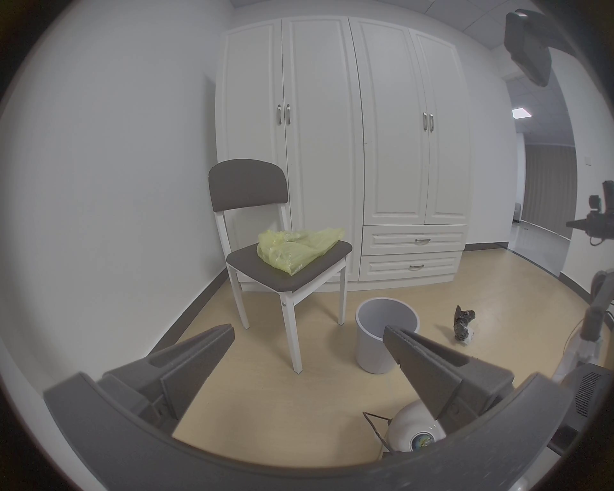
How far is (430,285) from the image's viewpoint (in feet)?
3.330

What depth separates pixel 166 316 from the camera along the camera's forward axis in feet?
2.085

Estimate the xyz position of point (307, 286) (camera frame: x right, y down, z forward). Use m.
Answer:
(0.004, 0.120, 0.477)

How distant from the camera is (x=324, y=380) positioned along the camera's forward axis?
520 mm

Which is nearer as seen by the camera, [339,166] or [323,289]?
[339,166]

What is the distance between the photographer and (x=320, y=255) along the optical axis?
514 millimetres

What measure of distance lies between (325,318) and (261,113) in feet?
3.732

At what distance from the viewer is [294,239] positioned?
2.182 feet

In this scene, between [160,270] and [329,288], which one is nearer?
[160,270]

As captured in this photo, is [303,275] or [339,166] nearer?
[303,275]

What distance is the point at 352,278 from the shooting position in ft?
3.344

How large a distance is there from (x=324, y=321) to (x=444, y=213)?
97.1cm

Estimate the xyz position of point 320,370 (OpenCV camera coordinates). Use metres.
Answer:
(0.057, 0.495, 0.565)

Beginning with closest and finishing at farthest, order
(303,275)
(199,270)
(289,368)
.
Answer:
(303,275) → (289,368) → (199,270)

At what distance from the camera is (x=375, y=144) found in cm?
73.8

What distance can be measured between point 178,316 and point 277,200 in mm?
817

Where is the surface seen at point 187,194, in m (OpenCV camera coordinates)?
(-0.728, -0.316, 0.859)

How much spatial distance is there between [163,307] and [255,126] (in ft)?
3.391

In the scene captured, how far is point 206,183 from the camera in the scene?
104.2cm

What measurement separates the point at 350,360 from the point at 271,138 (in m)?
1.103

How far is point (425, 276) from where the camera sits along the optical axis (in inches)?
39.34

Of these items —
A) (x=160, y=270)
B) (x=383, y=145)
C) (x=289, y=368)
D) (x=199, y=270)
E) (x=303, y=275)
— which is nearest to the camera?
(x=303, y=275)

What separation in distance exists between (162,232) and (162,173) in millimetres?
306
